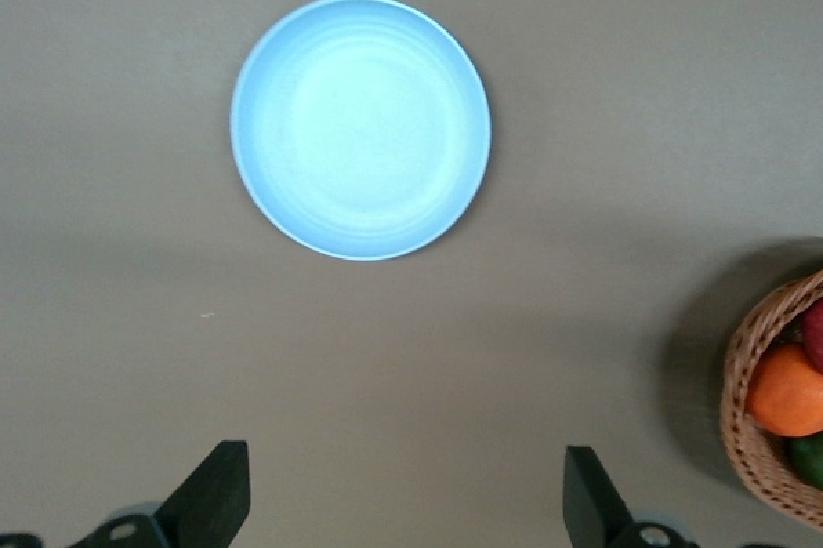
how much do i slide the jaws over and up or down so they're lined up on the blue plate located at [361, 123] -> Left by 5.4 centimetres, then up by 15.9 centimetres
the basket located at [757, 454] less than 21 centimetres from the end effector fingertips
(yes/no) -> No
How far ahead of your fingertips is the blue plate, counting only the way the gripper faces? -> 27.8 centimetres
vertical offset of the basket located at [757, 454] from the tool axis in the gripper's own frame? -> Down by 11.9 centimetres
